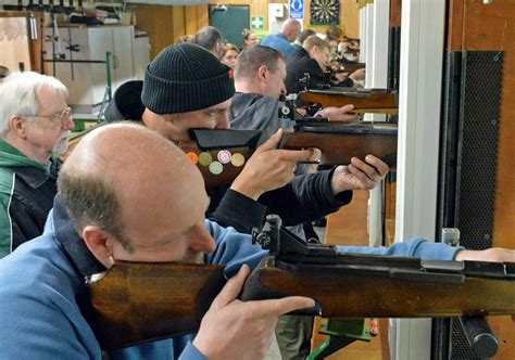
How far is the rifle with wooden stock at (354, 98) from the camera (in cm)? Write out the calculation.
Endpoints: (298, 96), (398, 102)
Physical size ≈ 37.3 cm
Apparent size = √((398 - 298)² + (102 - 96)²) = 100 px
Focal length ≈ 640 px
Depth = focal length · physical size / apparent size = 640 · 37.3 / 100 = 238.7 cm
